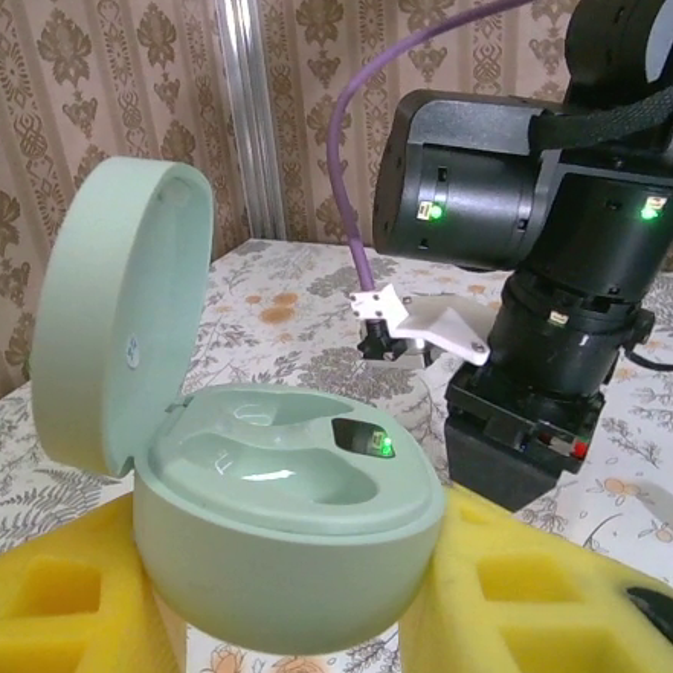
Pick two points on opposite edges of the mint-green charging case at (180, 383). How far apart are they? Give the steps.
Physical span ~ 6.3 cm
Edge pixels: (60, 234), (379, 631)
Apparent span = sqrt((379 - 60)**2 + (631 - 234)**2) = 509 px
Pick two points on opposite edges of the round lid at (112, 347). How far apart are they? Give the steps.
Physical span ~ 4.1 cm
Edge pixels: (88, 469), (149, 161)
Apparent span = sqrt((149 - 88)**2 + (469 - 161)**2) = 314 px
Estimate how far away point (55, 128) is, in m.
0.606
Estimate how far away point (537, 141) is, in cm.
23.0
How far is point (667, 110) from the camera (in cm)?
20.6
